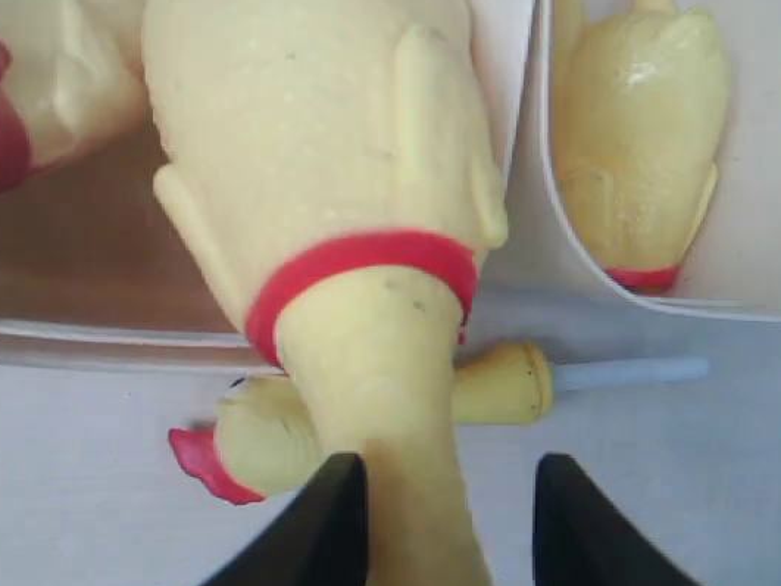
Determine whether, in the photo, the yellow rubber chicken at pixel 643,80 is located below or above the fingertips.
above
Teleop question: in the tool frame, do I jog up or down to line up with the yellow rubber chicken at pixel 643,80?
up
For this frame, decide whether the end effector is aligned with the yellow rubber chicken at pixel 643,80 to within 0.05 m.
no
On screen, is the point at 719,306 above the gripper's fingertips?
yes
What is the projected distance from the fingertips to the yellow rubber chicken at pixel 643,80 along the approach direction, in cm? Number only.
22.5
